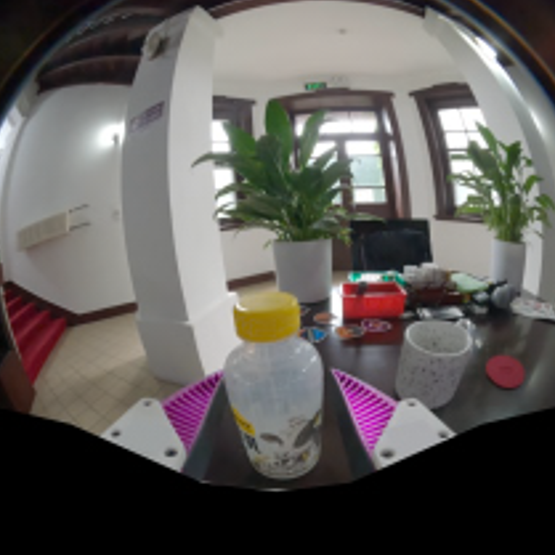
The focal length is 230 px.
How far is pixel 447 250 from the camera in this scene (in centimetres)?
274.1

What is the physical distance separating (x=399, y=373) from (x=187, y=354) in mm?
1272

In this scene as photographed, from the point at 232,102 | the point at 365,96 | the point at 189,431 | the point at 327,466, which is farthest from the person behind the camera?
the point at 232,102

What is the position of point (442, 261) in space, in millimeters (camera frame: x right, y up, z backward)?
(2462, 248, -2827)

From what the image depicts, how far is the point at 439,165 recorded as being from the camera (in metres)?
2.44

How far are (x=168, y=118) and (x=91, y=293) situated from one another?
8.568ft

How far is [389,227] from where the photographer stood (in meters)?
1.03

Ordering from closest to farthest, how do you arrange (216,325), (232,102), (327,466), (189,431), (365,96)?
(189,431) < (327,466) < (216,325) < (365,96) < (232,102)

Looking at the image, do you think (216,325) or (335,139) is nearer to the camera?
(216,325)

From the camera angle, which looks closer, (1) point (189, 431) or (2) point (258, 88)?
(1) point (189, 431)

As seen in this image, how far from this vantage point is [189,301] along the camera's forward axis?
122.4 centimetres

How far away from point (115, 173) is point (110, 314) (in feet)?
6.33

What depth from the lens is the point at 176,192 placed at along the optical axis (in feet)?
3.56

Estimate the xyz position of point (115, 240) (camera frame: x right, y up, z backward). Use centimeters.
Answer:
(-214.4, 50.1, -249.8)

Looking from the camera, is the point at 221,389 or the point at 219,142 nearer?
the point at 221,389

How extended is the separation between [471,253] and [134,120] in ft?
13.56

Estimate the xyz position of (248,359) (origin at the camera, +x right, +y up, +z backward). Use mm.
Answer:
(-17, -48, -129)

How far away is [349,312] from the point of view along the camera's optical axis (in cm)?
46.7

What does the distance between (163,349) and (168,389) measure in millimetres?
301

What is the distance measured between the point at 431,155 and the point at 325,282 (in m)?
3.37

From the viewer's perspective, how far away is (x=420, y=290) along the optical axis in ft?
1.58

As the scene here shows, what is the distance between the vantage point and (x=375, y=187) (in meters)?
3.21

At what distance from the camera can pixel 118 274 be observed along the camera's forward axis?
2.59 metres
